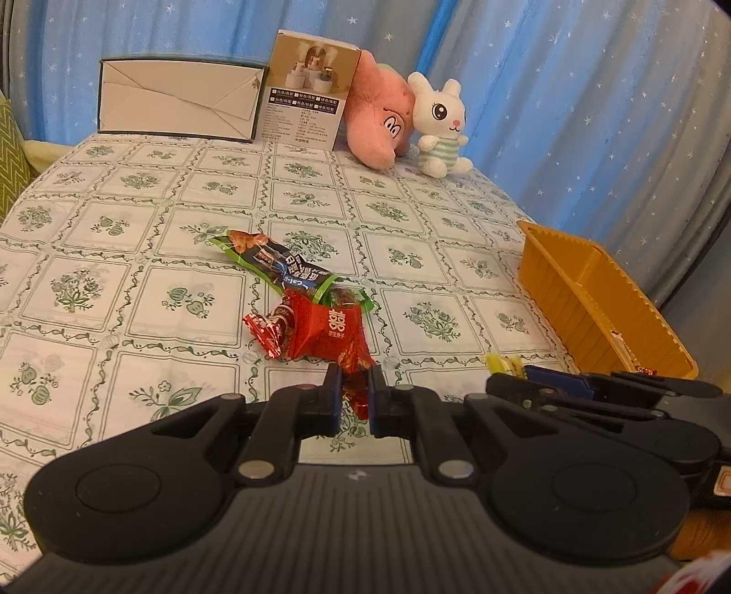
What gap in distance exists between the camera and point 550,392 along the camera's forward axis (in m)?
0.15

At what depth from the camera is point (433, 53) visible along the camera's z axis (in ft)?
2.00

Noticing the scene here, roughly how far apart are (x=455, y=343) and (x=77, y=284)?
0.32m

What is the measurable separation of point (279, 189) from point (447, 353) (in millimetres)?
263

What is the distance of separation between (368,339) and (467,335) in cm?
9.7

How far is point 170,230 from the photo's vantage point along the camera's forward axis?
0.918 ft

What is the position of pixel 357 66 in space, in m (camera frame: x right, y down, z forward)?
(0.002, -0.352, 0.458)

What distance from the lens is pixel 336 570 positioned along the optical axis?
37mm

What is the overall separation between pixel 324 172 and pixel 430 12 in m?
0.48

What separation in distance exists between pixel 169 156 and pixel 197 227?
0.17m

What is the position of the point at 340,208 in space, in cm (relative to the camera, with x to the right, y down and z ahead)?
(-1.9, -9.3, 38.6)

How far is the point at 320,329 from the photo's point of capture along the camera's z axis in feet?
0.70

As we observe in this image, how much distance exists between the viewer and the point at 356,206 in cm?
39.9

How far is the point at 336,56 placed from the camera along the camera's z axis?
16.94 inches

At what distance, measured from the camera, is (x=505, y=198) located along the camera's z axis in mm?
622

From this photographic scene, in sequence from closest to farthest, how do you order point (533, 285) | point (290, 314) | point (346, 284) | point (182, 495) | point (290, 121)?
point (182, 495) < point (290, 314) < point (346, 284) < point (533, 285) < point (290, 121)

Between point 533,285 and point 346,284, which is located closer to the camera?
point 346,284

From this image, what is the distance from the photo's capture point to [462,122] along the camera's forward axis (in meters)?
0.53

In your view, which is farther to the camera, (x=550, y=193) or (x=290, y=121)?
(x=550, y=193)

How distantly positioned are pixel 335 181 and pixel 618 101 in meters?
0.84

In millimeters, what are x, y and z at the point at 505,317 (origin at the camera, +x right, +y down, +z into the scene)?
(153, 30, 328)

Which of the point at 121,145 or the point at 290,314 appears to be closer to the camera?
the point at 290,314

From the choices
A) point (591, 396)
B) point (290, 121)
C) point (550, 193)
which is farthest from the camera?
point (550, 193)
